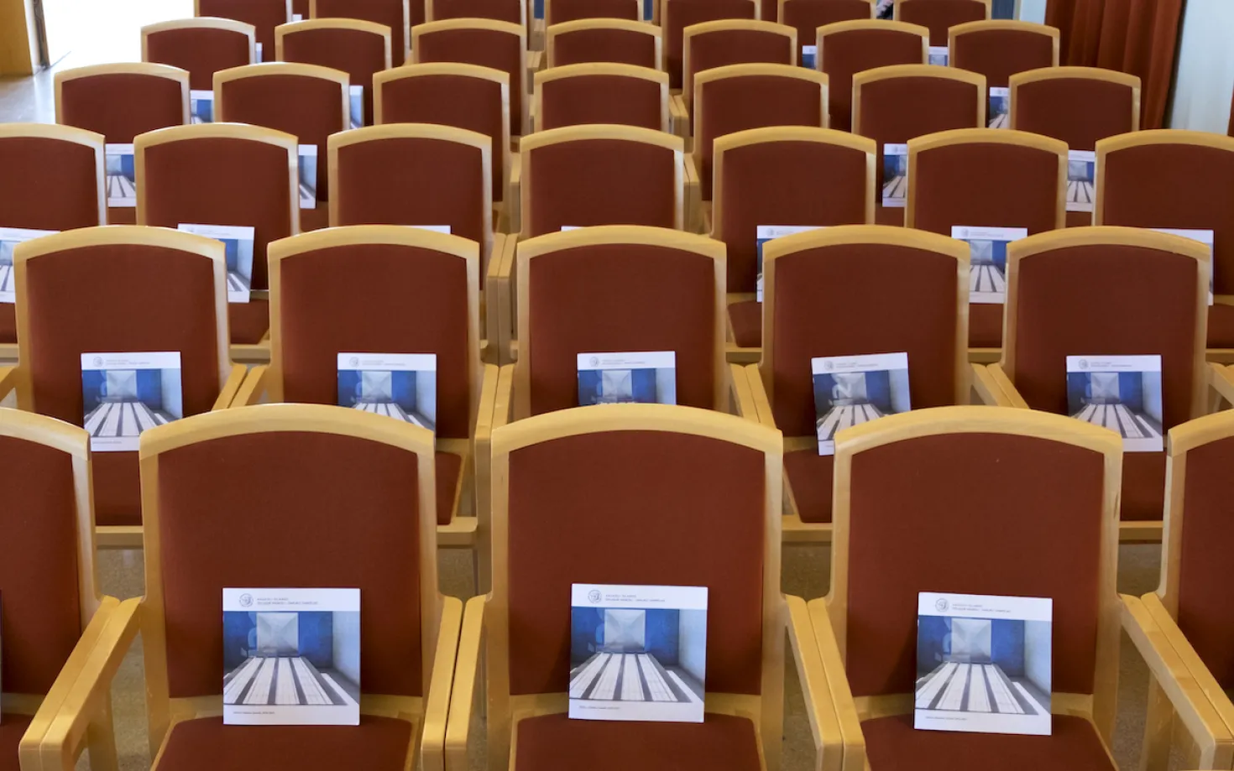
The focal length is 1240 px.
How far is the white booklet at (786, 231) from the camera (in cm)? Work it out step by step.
Edges: (819, 226), (757, 301)
True size ≈ 27.0 cm
Size in pixels = sqrt((819 - 757)^2 + (301 - 226)^2) = 97 px
Depth = focal length * true size / size in pixels = 1240 * 27.0 / 97 = 345.2 cm
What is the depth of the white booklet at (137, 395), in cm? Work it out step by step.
Edges: (83, 401), (182, 401)
True size ≈ 22.2 cm
Size in pixels = 182 - 83 = 99 px
Depth = focal length * true size / size in pixels = 1240 * 22.2 / 99 = 278.1 cm
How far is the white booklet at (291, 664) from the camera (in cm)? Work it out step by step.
Edges: (223, 656), (360, 657)
True size ≈ 22.8 cm
Size in pixels = sqrt((360 - 223)^2 + (657 - 656)^2) = 137 px
Depth = focal length * true size / size in pixels = 1240 * 22.8 / 137 = 206.4 cm
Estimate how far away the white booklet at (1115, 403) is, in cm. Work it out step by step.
Edges: (1125, 355), (1125, 452)
True size ≈ 22.4 cm
Size in pixels = 452 - 355 = 97 px
Depth = focal length * true size / size in pixels = 1240 * 22.4 / 97 = 286.4 cm
